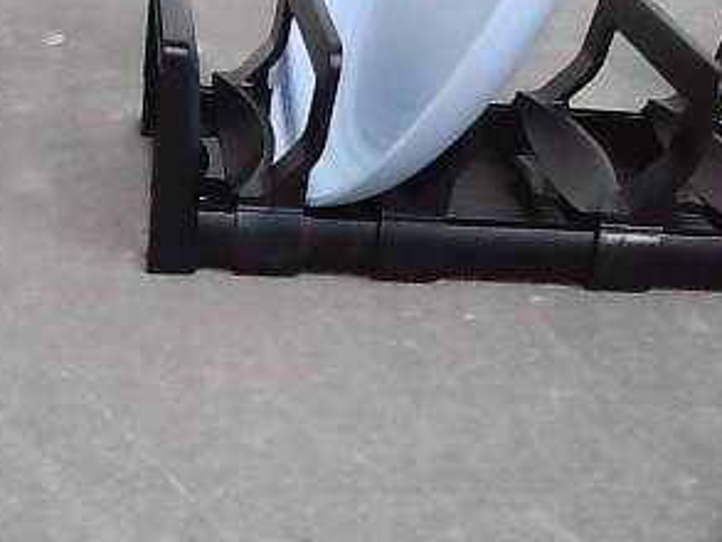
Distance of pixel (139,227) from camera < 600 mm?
Yes.

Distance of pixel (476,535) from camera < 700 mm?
Yes.

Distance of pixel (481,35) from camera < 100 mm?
No.

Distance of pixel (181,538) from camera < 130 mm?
No.

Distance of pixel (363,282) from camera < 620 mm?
Yes.

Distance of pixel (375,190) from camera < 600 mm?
Yes.

